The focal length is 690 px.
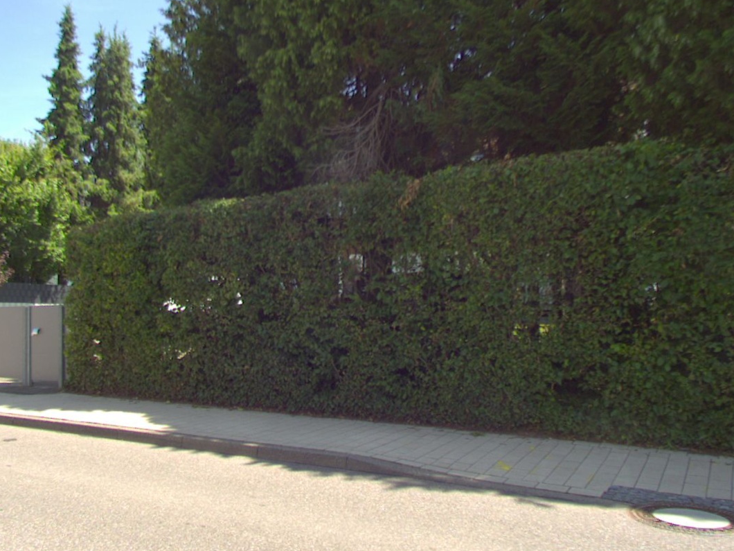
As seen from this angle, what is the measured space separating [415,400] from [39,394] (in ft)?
24.9

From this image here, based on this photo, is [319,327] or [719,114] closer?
[719,114]

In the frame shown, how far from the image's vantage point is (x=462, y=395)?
7580mm

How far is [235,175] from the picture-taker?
38.6ft

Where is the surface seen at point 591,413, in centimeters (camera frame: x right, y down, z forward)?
(219, 133, 717)

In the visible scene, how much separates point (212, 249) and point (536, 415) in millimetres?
4763

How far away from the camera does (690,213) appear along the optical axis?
260 inches

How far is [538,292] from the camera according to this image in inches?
285

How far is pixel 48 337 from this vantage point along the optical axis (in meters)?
12.1

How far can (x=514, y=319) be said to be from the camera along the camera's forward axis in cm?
728

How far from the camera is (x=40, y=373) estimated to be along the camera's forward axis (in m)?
12.1

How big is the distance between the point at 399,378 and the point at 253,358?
2150 millimetres

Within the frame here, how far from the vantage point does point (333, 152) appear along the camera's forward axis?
9808 millimetres

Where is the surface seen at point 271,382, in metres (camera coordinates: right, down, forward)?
(-1.26, 1.34, 8.87)

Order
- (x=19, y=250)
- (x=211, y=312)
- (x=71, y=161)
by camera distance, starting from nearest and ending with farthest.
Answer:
(x=211, y=312)
(x=19, y=250)
(x=71, y=161)

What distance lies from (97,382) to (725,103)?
8.88 meters

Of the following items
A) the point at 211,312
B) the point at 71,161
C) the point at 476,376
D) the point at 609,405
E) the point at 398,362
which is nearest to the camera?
the point at 609,405

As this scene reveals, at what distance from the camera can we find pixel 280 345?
8732mm

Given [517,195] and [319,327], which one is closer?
[517,195]

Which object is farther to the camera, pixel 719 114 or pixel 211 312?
pixel 211 312

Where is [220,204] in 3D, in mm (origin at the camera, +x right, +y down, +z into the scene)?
(-1963, -924, 9088)

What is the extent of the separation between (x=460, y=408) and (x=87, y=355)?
624cm

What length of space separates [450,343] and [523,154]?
2.70 meters
